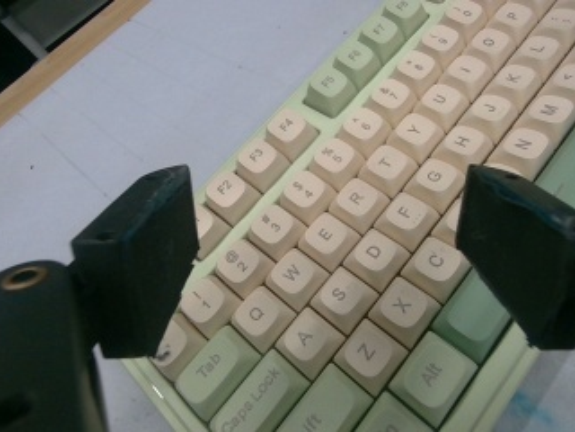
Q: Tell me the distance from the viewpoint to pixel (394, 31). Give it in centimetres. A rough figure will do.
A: 18 cm
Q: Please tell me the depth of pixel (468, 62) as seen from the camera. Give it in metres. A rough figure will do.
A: 0.16 m
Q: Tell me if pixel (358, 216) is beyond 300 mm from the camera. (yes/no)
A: no
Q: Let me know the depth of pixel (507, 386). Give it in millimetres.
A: 113 mm
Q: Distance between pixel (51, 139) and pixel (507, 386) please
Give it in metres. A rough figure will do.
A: 0.31 m
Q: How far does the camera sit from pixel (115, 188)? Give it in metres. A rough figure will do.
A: 0.24 m
